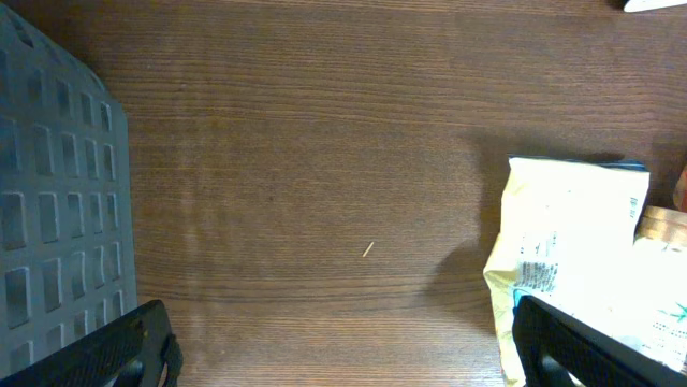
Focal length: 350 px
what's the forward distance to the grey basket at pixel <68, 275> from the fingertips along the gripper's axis About 8.9cm
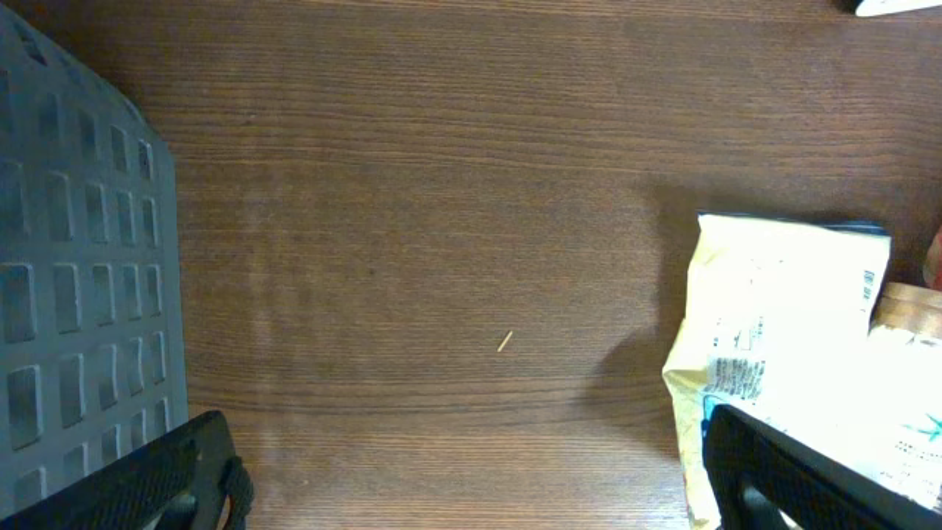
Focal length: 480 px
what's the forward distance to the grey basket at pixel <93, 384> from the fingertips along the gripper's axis About 8.8cm
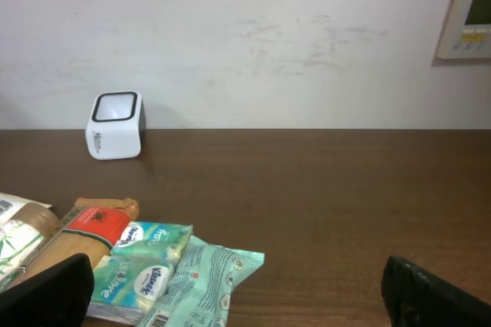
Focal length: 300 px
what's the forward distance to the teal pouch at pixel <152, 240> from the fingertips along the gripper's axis About 17.6cm
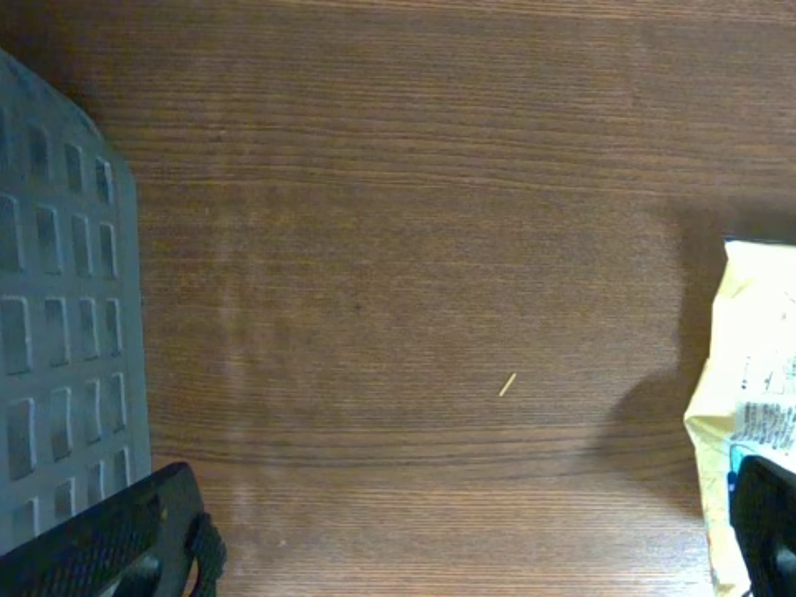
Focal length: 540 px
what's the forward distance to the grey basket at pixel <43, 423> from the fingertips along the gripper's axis About 10.1cm
